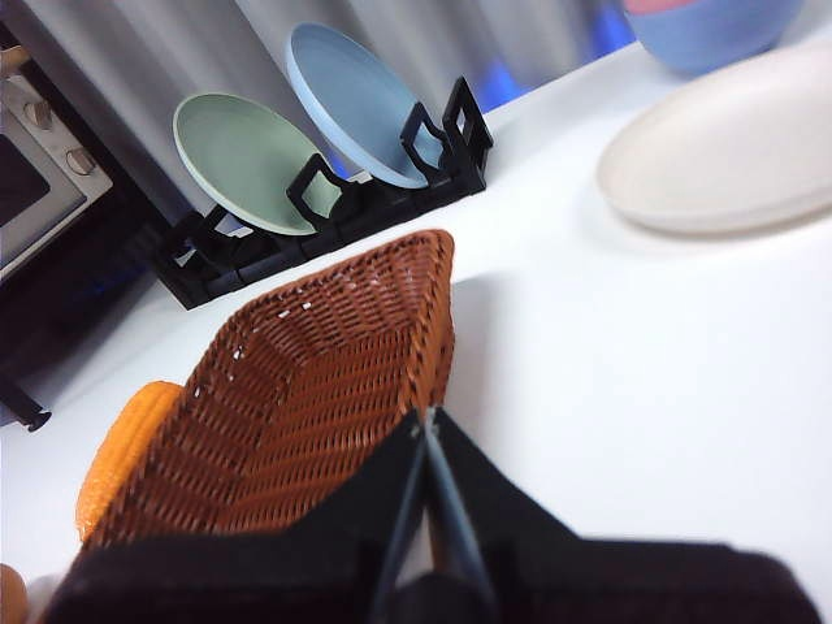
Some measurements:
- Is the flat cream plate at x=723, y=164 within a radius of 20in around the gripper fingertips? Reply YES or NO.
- YES.
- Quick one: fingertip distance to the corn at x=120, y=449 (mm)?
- Estimated at 358mm.
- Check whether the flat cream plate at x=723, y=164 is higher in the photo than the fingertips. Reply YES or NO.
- YES.
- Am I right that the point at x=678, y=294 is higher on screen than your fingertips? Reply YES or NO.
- YES.
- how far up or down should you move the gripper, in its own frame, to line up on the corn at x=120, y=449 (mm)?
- It's 167mm down in the gripper's frame.
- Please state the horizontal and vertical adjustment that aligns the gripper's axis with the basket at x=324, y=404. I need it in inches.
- Go 2.7in to the left and 5.2in down.
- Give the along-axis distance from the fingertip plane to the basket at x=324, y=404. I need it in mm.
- It's 234mm.
